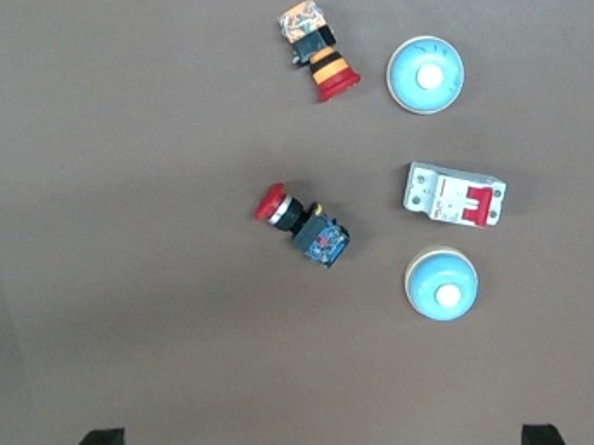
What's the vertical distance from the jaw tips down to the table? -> Approximately 42.6 centimeters.
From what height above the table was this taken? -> Approximately 57.6 centimeters.
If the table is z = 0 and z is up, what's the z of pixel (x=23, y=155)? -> Approximately 0.0 centimeters.
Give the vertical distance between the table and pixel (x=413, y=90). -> Approximately 3.6 centimeters.
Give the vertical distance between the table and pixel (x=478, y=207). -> Approximately 6.6 centimeters.
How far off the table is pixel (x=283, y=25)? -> Approximately 2.5 centimeters.
